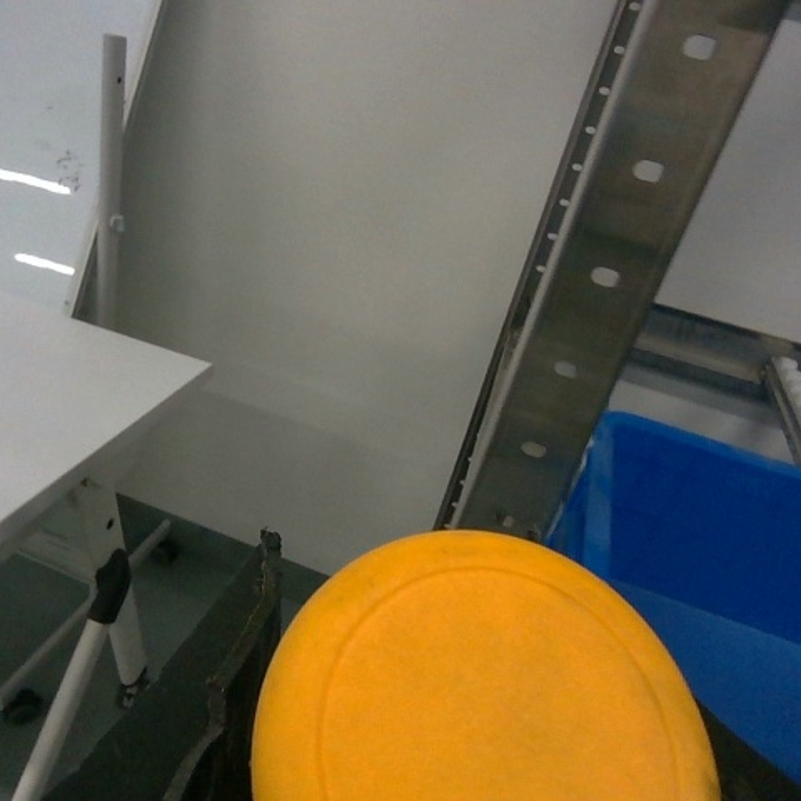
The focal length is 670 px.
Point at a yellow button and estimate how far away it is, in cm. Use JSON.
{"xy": [463, 666], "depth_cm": 6.5}
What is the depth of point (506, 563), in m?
0.070
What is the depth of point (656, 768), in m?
0.060
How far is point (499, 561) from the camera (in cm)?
7.0
